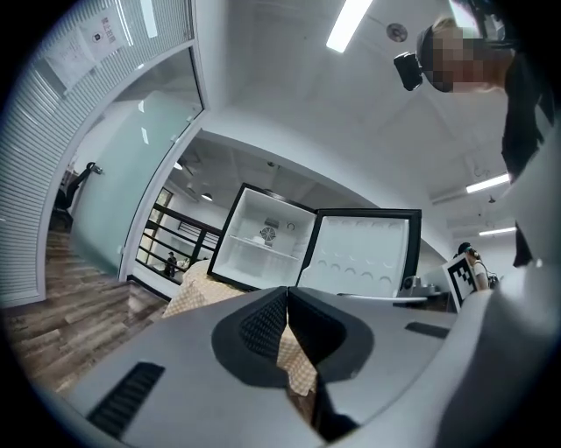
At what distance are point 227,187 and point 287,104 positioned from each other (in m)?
2.69

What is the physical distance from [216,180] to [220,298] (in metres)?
3.91

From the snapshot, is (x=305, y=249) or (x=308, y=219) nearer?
(x=305, y=249)

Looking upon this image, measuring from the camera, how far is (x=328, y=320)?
61 millimetres

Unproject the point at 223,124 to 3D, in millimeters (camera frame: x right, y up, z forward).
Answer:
(-855, 1455, 1589)

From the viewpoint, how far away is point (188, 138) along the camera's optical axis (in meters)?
1.33

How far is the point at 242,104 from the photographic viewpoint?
172.9 cm

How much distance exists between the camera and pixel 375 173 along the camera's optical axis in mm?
2003

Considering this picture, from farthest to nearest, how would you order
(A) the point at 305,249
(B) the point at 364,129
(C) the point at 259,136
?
1. (B) the point at 364,129
2. (C) the point at 259,136
3. (A) the point at 305,249

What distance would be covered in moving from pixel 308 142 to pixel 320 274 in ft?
6.43

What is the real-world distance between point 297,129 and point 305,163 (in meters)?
0.62

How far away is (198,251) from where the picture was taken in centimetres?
133.5

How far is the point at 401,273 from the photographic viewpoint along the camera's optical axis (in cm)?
30.1

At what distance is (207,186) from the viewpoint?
11.646 feet

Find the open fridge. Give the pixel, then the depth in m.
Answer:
(262, 241), 0.663 m

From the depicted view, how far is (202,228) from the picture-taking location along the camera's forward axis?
4.607ft

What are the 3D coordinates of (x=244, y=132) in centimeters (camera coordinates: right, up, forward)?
(-52.9, 129.5, 163.1)

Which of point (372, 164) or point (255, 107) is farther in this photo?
point (372, 164)
